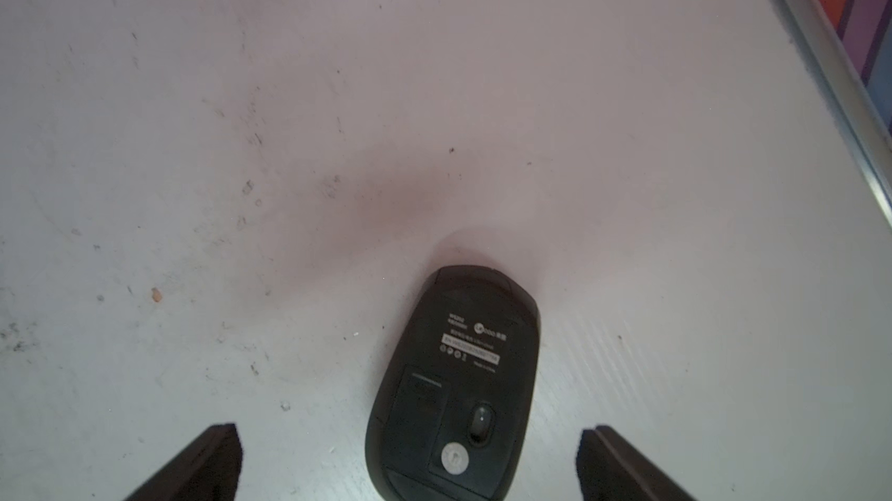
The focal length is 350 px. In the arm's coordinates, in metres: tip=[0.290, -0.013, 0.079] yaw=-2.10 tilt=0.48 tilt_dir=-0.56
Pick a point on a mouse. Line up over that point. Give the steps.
Mouse: at (453, 400)
Spot straight below the gripper: (416, 386)
Gap right in the picture: about 0.014 m
Gap up in the picture: about -0.004 m
Picture right, in the arm's axes = (cos(yaw), sin(yaw)) = (cos(-2.10), sin(-2.10)) = (-0.505, -0.863)
Picture up, in the arm's axes = (-sin(yaw), cos(yaw)) = (0.863, -0.505)
Move = gap right * picture right + gap up * picture up = 0.014 * (-0.505, -0.863) + (-0.004) * (0.863, -0.505) = (-0.011, -0.010) m
Target = tip + move = (0.290, -0.013) + (-0.011, -0.010) = (0.279, -0.023) m
Length of the move = sqrt((-0.011)^2 + (-0.010)^2) = 0.015 m
Lined up to begin with (within 0.02 m)? 0.015 < 0.02, so yes
